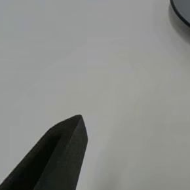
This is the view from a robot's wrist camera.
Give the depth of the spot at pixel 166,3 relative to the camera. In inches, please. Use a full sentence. Seen from the camera, the spot at pixel 166,3 lies at a depth of 17.1 inches.
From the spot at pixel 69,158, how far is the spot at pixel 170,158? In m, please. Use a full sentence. In the real scene, the spot at pixel 69,158 and the spot at pixel 170,158 are separated by 0.158 metres, point to point.
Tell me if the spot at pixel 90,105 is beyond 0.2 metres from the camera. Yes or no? Yes
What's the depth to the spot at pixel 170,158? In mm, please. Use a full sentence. Looking through the camera, the spot at pixel 170,158 is about 260 millimetres away.
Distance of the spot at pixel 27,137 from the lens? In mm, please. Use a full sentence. Relative to the camera, the spot at pixel 27,137 sits at a depth of 300 millimetres.
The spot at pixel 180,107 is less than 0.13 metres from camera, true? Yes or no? No
